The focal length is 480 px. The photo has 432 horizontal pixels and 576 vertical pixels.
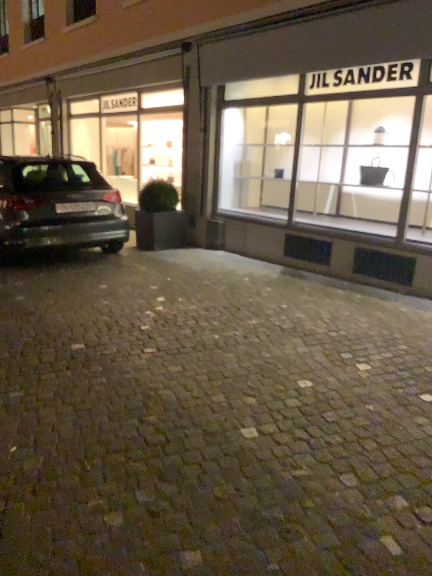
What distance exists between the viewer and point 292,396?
294cm

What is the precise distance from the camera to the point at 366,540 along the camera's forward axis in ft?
6.02

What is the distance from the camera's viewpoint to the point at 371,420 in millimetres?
2682

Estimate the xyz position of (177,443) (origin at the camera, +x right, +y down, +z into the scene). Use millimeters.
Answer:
(-190, 821, 2457)

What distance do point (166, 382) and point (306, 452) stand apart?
3.50ft

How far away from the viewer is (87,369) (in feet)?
10.8

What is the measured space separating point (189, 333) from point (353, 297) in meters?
1.90

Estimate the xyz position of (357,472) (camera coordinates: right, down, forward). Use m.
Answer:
(0.66, 0.88, 2.24)

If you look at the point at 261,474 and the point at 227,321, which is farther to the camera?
the point at 227,321

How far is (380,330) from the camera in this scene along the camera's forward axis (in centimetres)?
403

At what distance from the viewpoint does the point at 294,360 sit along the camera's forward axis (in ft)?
11.4

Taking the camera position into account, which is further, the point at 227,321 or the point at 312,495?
the point at 227,321

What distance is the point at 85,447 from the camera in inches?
95.0

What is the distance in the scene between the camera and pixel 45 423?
104 inches

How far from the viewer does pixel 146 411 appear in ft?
9.03

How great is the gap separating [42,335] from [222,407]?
180 cm

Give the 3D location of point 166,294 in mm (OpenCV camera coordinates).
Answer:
(-500, 134, 4969)

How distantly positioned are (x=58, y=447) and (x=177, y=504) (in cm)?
74

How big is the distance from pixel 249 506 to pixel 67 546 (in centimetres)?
73

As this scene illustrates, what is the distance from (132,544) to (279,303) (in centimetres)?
310
